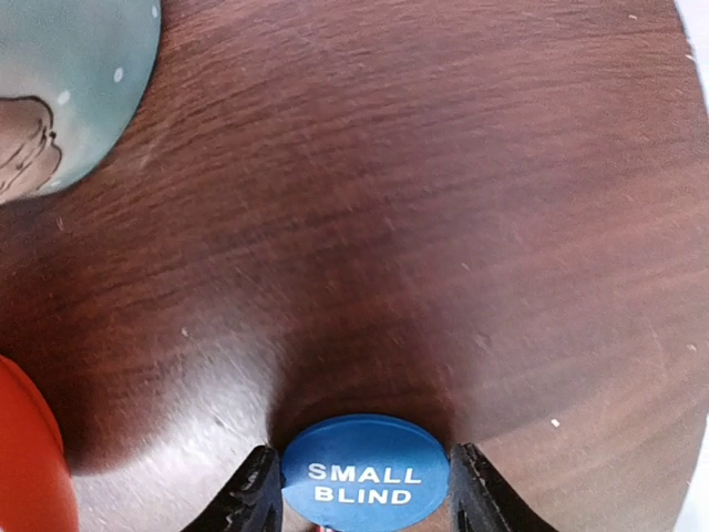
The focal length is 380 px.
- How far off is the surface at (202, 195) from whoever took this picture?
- about 0.081 m
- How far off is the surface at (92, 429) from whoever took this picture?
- about 0.094 m
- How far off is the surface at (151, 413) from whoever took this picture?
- about 0.093 m
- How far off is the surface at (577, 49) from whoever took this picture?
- about 0.076 m
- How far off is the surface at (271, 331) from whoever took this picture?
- about 0.088 m
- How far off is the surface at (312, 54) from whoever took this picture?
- about 0.075 m
